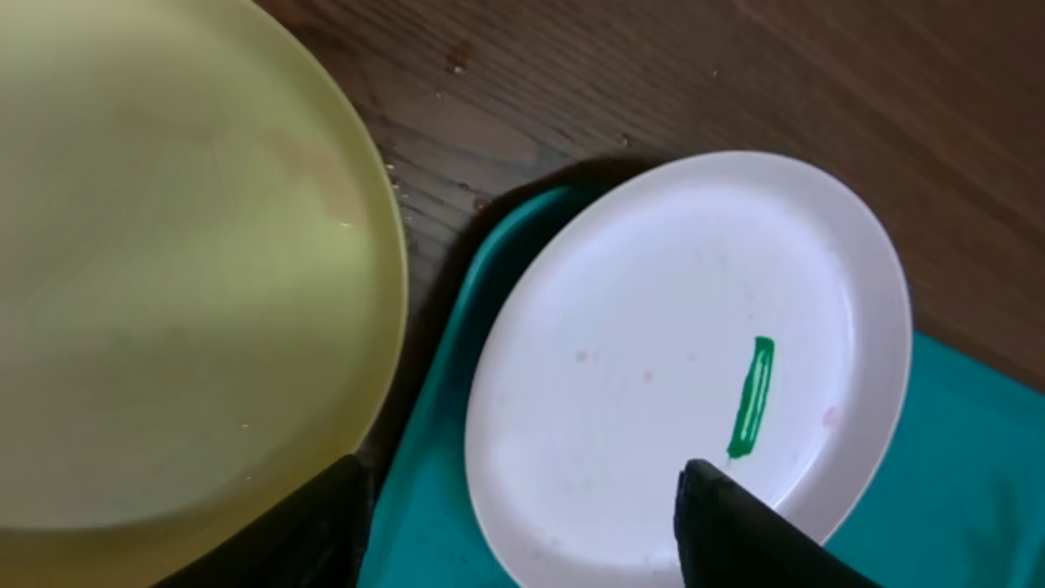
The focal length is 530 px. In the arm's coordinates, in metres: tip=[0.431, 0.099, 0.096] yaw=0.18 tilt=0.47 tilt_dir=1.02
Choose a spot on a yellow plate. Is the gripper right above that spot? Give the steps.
Yellow plate: pixel (165, 278)
Where the gripper would land: (432, 358)
Error right in the image: about -0.082 m
Error up in the image: about 0.030 m
Image right, in the arm's axes = (cos(yaw), sin(yaw)) = (cos(0.18), sin(0.18)) = (0.984, 0.179)
Image up, in the arm's axes = (-sin(yaw), cos(yaw)) = (-0.179, 0.984)
Move = error right * image right + error up * image up = -0.082 * (0.984, 0.179) + 0.030 * (-0.179, 0.984) = (-0.086, 0.015) m
New position = tip + move = (0.431, 0.099) + (-0.086, 0.015) = (0.345, 0.114) m
Distance to move = sqrt((-0.086)^2 + 0.015^2) = 0.087 m
Lined up (within 0.02 m)? 0.087 >= 0.02, so no
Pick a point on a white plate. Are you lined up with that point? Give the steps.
White plate: pixel (653, 345)
Where the gripper would land: (432, 358)
Error right in the image: about 0.089 m
Error up in the image: about 0.000 m
Image right, in the arm's axes = (cos(yaw), sin(yaw)) = (cos(0.18), sin(0.18)) = (0.984, 0.179)
Image up, in the arm's axes = (-sin(yaw), cos(yaw)) = (-0.179, 0.984)
Move = error right * image right + error up * image up = 0.089 * (0.984, 0.179) + 0.000 * (-0.179, 0.984) = (0.088, 0.016) m
New position = tip + move = (0.431, 0.099) + (0.088, 0.016) = (0.519, 0.115) m
Distance to move = sqrt(0.088^2 + 0.016^2) = 0.089 m
Lined up (within 0.02 m)? 0.089 >= 0.02, so no
